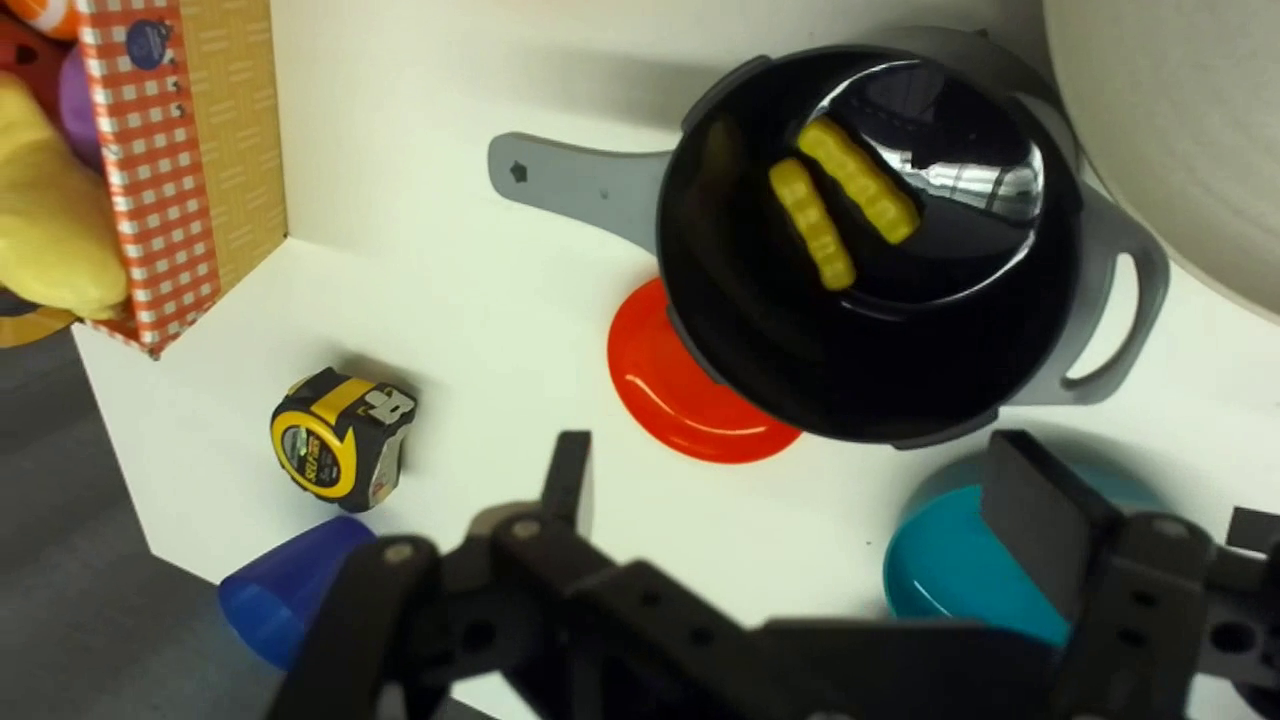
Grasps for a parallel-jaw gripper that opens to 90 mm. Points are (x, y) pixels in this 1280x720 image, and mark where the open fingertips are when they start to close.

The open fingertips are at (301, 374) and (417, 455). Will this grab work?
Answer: Yes

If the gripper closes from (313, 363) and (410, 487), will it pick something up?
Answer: Yes

